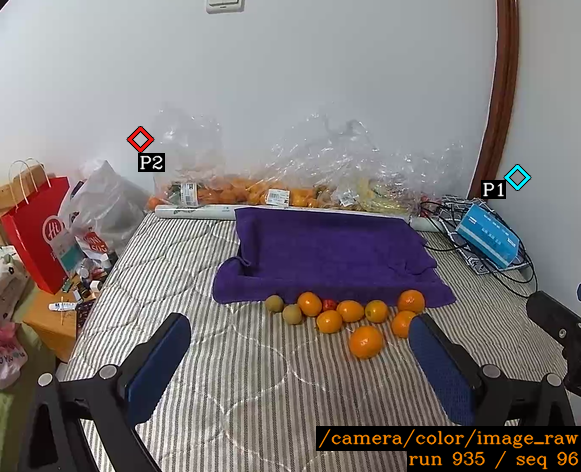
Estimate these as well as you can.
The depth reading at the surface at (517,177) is 0.533 m.
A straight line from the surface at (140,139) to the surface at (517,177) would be 1.070 m long.
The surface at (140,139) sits 0.586 m from the camera.
